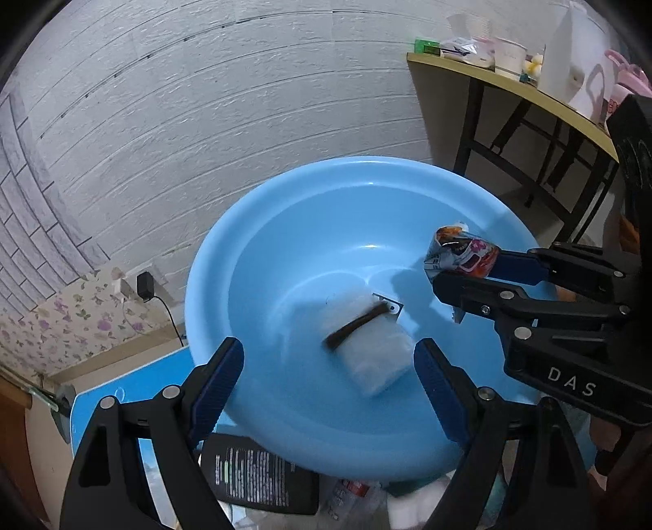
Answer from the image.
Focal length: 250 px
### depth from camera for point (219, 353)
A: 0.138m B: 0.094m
B

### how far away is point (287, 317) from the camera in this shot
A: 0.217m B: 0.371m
A

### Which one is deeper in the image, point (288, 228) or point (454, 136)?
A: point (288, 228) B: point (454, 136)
B

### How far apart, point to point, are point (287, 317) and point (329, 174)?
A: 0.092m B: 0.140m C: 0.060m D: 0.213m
B

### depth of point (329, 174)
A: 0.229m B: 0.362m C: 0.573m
A

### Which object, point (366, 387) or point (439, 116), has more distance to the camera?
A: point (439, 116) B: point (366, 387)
A

